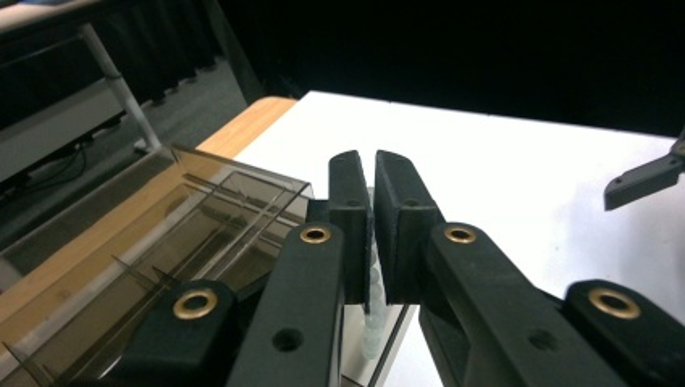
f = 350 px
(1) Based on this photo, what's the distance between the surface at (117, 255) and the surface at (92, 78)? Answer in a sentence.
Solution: Taking depth into account, the surface at (117, 255) and the surface at (92, 78) are 1.77 m apart.
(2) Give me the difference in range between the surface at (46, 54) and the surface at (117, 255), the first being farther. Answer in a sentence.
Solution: The additional distance from the camera to the surface at (46, 54), beyond the surface at (117, 255), is 1.21 m.
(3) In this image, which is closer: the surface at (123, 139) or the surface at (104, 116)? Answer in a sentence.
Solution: Depth-wise, of the surface at (123, 139) and the surface at (104, 116), the nearer is the surface at (104, 116).
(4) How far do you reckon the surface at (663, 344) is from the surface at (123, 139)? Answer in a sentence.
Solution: The direct distance between the surface at (663, 344) and the surface at (123, 139) works out to 2.30 m.
